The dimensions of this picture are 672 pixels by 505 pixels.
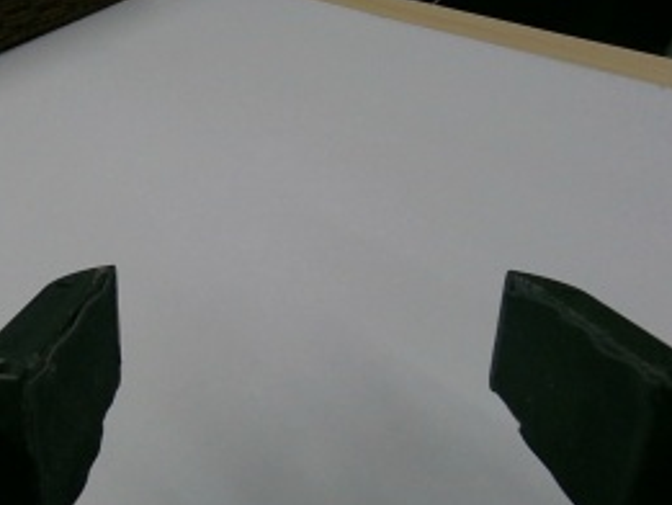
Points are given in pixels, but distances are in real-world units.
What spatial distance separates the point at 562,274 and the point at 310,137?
154 mm

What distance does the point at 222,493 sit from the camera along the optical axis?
0.586 ft

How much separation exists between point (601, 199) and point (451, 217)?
0.250 feet

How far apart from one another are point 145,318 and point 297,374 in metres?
0.070

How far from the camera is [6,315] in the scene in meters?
0.223

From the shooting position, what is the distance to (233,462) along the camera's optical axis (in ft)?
0.612

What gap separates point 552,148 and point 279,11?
0.251 m

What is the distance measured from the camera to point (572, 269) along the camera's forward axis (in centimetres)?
26.4

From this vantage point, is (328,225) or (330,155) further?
(330,155)

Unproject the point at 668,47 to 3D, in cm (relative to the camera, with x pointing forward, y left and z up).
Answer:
(155.3, -82.7, 51.7)

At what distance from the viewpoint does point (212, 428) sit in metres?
0.195

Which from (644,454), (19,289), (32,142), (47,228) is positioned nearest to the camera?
(644,454)

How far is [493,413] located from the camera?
0.209 m

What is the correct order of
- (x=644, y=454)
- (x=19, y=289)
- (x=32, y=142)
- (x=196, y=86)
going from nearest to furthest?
(x=644, y=454) < (x=19, y=289) < (x=32, y=142) < (x=196, y=86)

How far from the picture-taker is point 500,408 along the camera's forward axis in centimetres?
21.0

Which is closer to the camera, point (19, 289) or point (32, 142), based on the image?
point (19, 289)

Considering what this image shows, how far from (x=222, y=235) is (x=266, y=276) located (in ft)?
0.115

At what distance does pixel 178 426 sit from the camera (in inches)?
7.64

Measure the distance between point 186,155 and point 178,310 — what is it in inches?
4.50

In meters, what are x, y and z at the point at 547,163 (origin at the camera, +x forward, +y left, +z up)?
(0.321, -0.112, 0.048)

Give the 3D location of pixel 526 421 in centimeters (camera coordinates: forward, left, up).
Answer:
(9.7, -3.1, -2.8)

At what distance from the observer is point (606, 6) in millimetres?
1440

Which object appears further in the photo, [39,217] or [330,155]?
[330,155]
